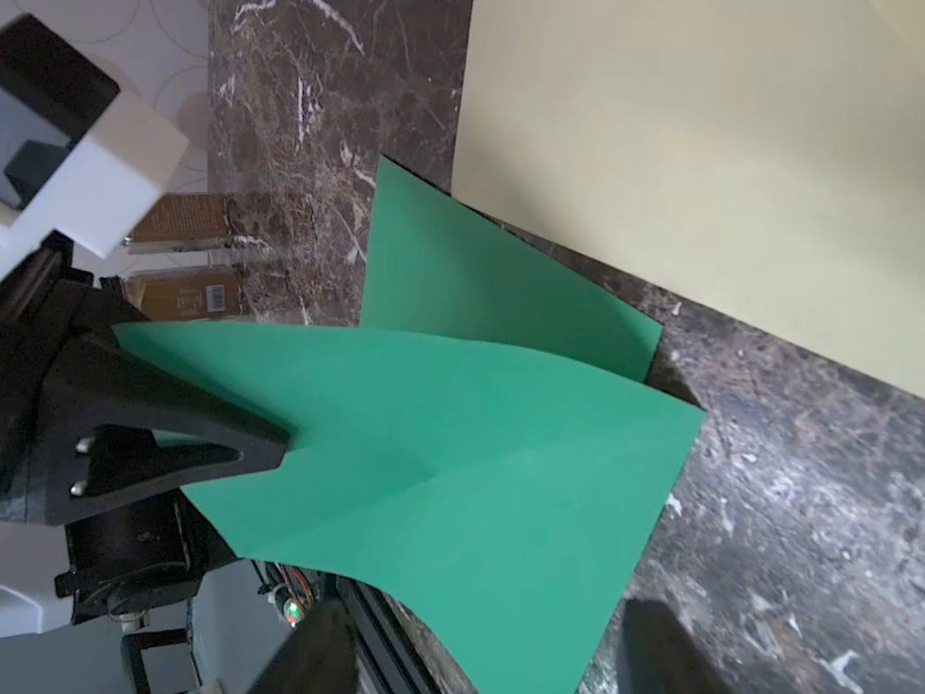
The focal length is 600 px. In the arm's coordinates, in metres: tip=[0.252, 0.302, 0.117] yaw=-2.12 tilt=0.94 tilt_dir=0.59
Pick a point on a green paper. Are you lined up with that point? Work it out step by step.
Green paper: at (474, 480)
Going straight down, the gripper lands at: (796, 465)
Offset right in the image ~ -0.125 m
Offset up in the image ~ -0.043 m
Image right, in the arm's axes = (cos(yaw), sin(yaw)) = (cos(-2.12), sin(-2.12)) = (-0.522, -0.853)
Image up, in the arm's axes = (-sin(yaw), cos(yaw)) = (0.853, -0.522)
Move = offset right * image right + offset up * image up = -0.125 * (-0.522, -0.853) + (-0.043) * (0.853, -0.522) = (0.029, 0.129) m
New position = tip + move = (0.252, 0.302) + (0.029, 0.129) = (0.281, 0.431) m
Distance to move = sqrt(0.029**2 + 0.129**2) = 0.132 m
Lined up (within 0.02 m)? 0.132 >= 0.02, so no
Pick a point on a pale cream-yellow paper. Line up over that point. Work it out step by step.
Pale cream-yellow paper: at (705, 121)
Going straight down, the gripper lands at: (796, 465)
Offset right in the image ~ -0.031 m
Offset up in the image ~ 0.088 m
Image right, in the arm's axes = (cos(yaw), sin(yaw)) = (cos(-2.12), sin(-2.12)) = (-0.522, -0.853)
Image up, in the arm's axes = (-sin(yaw), cos(yaw)) = (0.853, -0.522)
Move = offset right * image right + offset up * image up = -0.031 * (-0.522, -0.853) + 0.088 * (0.853, -0.522) = (0.091, -0.019) m
New position = tip + move = (0.252, 0.302) + (0.091, -0.019) = (0.343, 0.283) m
Distance to move = sqrt(0.091**2 + (-0.019)**2) = 0.093 m
Lined up to begin with (within 0.02 m)? 0.093 >= 0.02, so no
